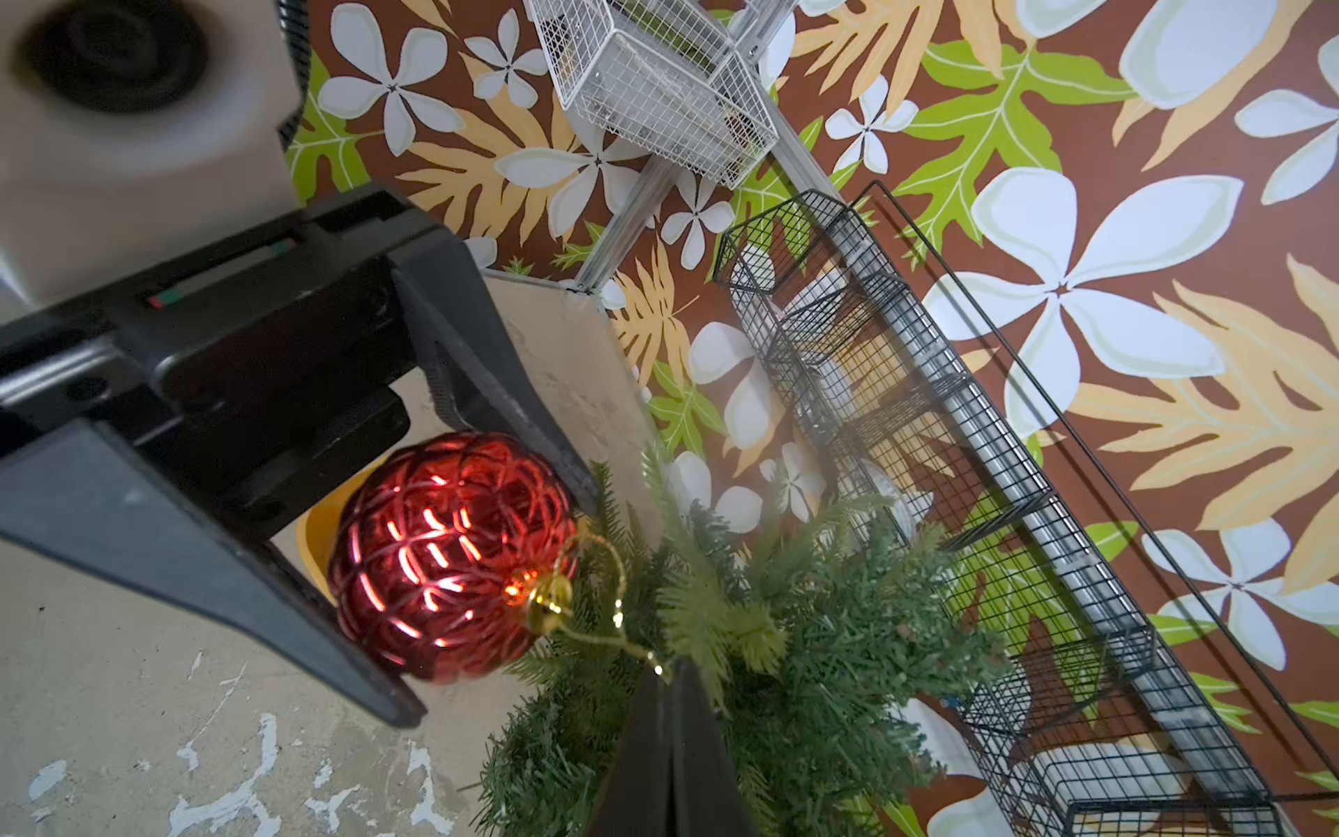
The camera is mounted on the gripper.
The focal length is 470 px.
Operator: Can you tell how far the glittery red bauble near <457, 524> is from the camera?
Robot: 9.8 centimeters.
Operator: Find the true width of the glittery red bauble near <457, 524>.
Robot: 4.3 centimeters.
